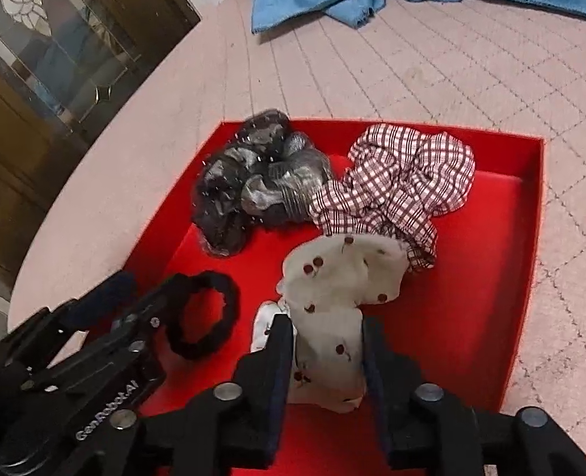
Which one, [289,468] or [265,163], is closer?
[289,468]

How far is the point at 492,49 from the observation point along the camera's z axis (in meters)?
0.238

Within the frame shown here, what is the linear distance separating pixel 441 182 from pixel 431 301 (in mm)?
60

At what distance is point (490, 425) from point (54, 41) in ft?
3.565

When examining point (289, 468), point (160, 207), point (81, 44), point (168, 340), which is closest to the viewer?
point (289, 468)

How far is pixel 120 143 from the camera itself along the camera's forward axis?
0.479m

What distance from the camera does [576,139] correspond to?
0.163m

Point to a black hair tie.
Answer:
[205,314]

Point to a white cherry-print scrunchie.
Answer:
[336,290]

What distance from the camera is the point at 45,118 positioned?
723 millimetres

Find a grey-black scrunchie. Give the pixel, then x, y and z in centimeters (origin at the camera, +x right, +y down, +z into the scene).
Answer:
(250, 182), at (-2.4, -3.0, 18.9)

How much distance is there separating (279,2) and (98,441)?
523 millimetres

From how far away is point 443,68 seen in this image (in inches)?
9.88

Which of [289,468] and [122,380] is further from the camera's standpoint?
[289,468]

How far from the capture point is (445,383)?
13.6 centimetres

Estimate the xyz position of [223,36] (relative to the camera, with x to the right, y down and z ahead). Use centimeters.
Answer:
(-12.2, -33.5, 50.6)

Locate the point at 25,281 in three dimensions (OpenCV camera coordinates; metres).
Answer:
(-0.435, 0.069, 0.437)

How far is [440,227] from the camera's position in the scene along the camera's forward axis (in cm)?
17.7

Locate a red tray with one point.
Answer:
(523, 240)

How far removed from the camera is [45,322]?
0.544ft

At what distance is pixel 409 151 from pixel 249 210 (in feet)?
0.305

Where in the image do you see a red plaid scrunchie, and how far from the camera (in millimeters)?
(399,182), 169 millimeters
